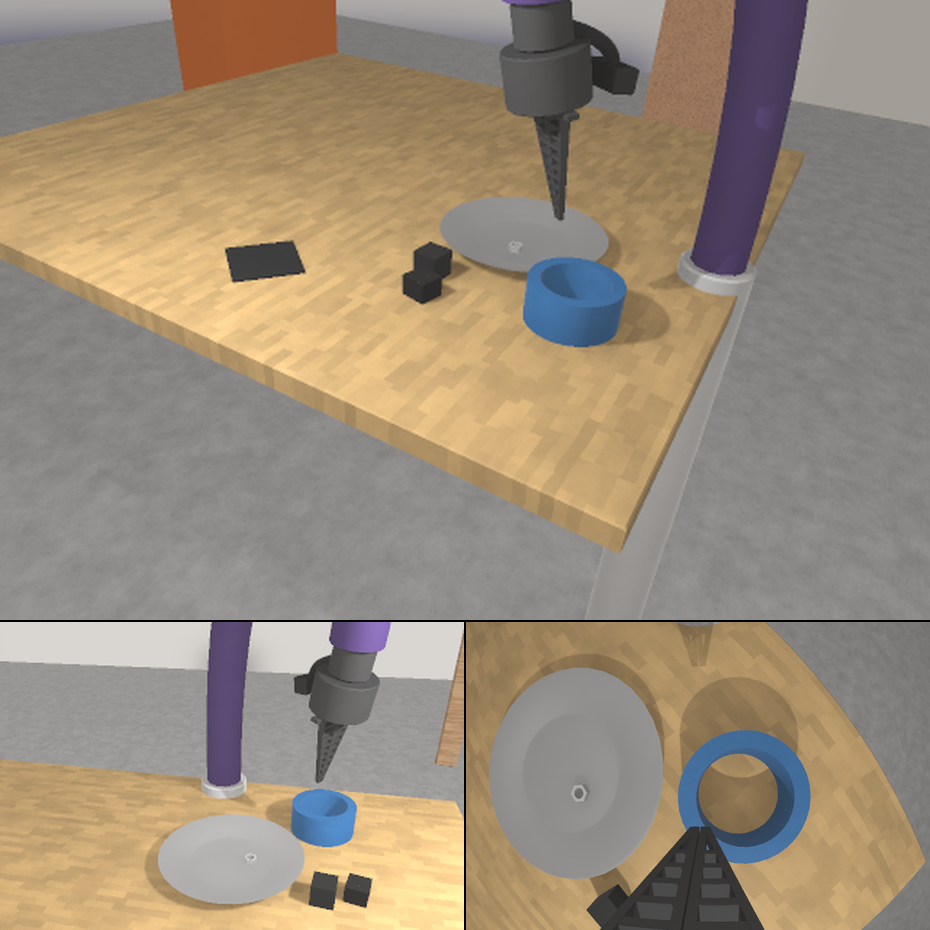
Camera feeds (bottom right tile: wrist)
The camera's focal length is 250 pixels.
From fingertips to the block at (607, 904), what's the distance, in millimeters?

That's about 149 millimeters.

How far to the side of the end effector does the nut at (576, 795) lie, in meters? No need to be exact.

0.13 meters to the left or so.

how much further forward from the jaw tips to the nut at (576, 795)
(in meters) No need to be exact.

0.09 meters along the approach axis.

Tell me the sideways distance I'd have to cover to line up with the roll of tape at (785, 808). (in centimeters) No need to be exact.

7 centimeters to the right.

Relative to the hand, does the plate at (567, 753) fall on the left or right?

left

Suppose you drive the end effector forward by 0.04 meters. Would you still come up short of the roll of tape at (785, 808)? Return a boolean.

true

